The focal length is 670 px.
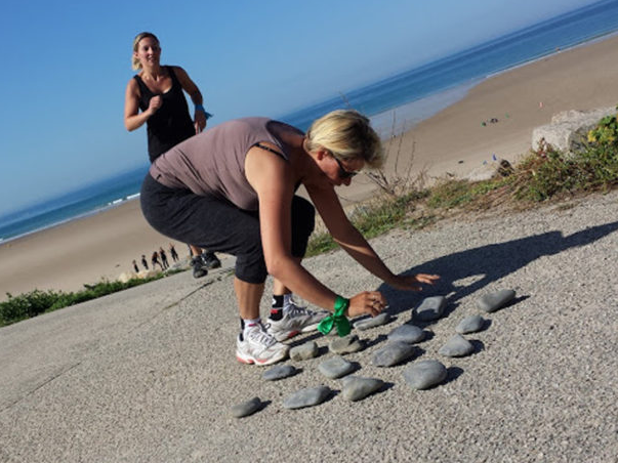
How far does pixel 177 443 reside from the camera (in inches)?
119

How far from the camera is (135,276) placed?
10.7 meters

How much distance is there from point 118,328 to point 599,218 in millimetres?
3538

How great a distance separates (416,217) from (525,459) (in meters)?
3.75

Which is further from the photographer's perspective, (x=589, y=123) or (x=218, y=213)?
(x=589, y=123)

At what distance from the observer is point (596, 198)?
468 cm

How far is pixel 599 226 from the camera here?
4.13 metres

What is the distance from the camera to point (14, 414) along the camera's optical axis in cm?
391

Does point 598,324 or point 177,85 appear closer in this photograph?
point 598,324

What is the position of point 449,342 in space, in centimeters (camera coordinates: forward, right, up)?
(311, 64, -51)

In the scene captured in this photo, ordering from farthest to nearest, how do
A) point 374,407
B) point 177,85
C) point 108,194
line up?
point 108,194 → point 177,85 → point 374,407

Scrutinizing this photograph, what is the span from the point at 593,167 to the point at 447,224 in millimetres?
1117

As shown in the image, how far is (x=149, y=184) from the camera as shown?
12.7 feet

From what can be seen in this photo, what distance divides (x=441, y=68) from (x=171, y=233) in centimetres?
7560

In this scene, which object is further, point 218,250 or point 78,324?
point 78,324

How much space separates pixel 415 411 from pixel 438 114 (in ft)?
75.6

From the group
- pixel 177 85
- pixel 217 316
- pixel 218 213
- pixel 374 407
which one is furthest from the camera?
pixel 177 85

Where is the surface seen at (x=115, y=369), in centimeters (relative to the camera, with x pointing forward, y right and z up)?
(425, -124, -88)

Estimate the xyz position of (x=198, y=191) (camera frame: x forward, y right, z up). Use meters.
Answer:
(3.72, -0.62, 0.23)

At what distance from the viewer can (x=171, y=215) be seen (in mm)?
3757

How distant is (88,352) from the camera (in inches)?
189

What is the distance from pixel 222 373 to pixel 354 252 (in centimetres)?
102

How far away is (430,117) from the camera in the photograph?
24442mm
